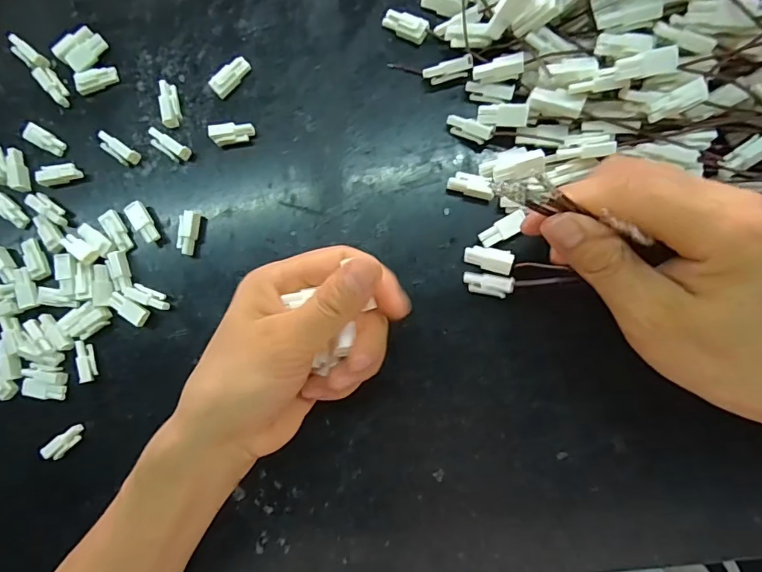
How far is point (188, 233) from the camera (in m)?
0.274
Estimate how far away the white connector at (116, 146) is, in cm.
28.6
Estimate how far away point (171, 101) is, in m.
0.276
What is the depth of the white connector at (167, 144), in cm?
28.1
